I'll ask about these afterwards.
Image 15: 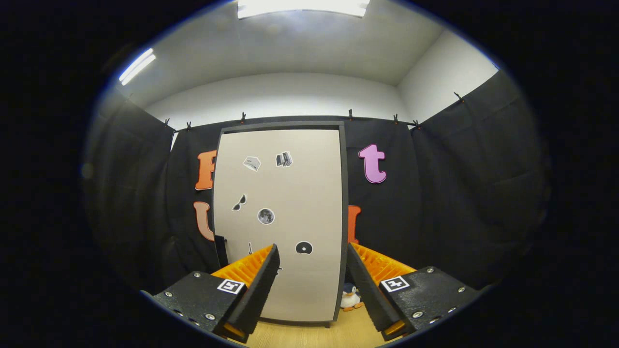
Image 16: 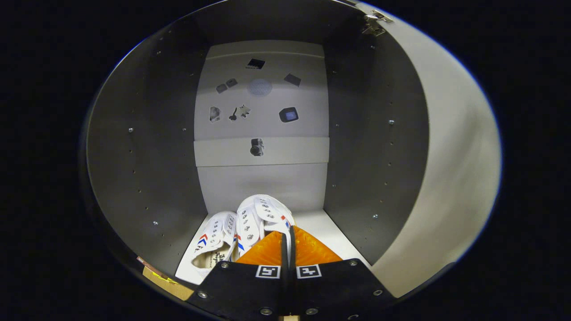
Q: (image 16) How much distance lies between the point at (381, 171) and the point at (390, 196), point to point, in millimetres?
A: 45
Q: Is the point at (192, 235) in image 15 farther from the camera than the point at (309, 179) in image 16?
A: Yes.
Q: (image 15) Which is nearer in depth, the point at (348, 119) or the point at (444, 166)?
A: point at (444, 166)
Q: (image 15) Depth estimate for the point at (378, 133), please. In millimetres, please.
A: 1054
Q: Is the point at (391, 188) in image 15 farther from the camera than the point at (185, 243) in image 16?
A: Yes.
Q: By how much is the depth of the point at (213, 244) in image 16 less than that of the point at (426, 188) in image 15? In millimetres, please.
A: 724
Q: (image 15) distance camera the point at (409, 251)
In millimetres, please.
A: 896
